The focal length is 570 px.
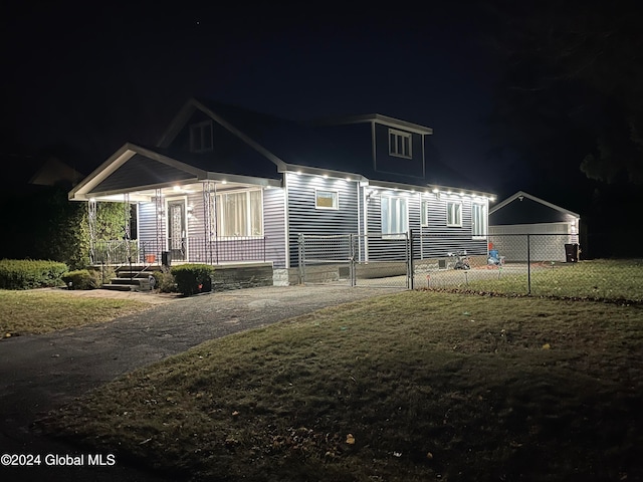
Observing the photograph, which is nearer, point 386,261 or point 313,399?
point 313,399

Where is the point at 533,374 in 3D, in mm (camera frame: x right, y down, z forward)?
(2342, 1467, 6242)

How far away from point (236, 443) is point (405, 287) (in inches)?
366

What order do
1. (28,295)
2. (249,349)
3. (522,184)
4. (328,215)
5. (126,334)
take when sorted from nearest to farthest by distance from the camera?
(249,349)
(126,334)
(28,295)
(328,215)
(522,184)

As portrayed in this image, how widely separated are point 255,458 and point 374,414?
1.32 metres

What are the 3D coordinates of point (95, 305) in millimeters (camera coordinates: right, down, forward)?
(-5320, 1528, 13359)

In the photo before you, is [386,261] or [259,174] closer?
[259,174]

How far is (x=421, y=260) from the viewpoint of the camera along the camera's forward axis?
74.3 feet

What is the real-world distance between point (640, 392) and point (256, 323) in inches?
250

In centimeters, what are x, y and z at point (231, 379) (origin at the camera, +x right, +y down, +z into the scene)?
(-108, 166, 682)

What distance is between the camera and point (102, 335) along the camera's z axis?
10.2 meters

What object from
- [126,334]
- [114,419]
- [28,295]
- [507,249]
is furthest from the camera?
[507,249]

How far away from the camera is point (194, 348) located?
851 centimetres

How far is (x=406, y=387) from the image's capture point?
20.2 ft

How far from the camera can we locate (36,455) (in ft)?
17.1

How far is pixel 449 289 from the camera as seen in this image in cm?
1273

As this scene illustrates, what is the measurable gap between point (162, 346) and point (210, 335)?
0.86 meters

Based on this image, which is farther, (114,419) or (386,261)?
(386,261)

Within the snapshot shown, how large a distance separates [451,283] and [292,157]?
675cm

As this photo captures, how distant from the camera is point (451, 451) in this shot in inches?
190

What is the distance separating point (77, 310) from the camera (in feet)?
41.6

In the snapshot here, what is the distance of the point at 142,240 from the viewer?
2234cm

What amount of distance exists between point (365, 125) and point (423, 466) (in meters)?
18.9
